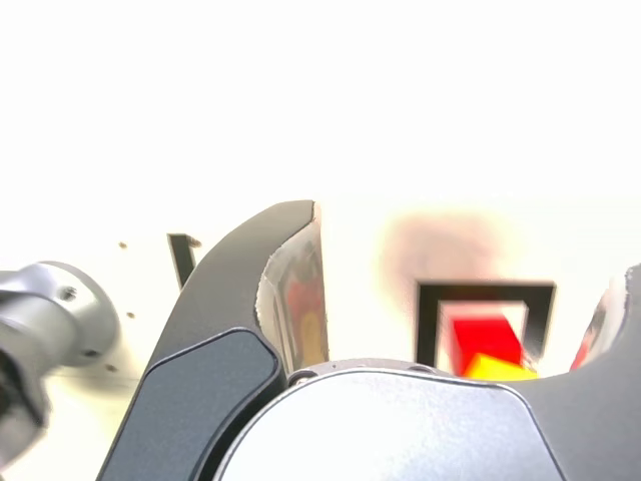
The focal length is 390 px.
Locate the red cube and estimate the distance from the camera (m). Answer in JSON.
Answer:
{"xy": [481, 335], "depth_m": 0.276}

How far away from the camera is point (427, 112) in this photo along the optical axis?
245 millimetres

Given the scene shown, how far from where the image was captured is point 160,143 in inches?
10.88

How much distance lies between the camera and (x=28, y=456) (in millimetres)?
440

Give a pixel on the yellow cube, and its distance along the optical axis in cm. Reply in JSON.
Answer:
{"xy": [495, 370], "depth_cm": 24.4}

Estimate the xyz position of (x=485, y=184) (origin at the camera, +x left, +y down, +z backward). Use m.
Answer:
(-0.111, -0.037, -0.257)

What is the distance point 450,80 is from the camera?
0.236m

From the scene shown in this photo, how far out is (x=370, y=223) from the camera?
0.278m

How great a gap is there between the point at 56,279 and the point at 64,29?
0.187m

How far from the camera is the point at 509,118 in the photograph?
0.786 ft

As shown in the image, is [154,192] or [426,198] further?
[154,192]

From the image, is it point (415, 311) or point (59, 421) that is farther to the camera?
point (59, 421)

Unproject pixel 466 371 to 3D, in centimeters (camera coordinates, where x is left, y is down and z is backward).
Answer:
(-10.0, 8.7, -26.1)

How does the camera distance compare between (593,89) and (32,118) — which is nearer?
(593,89)

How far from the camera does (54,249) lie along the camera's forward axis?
1.059 feet

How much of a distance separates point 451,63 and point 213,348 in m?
0.227

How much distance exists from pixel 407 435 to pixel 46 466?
554mm

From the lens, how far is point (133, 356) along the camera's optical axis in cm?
35.7

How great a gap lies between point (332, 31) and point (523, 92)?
121mm
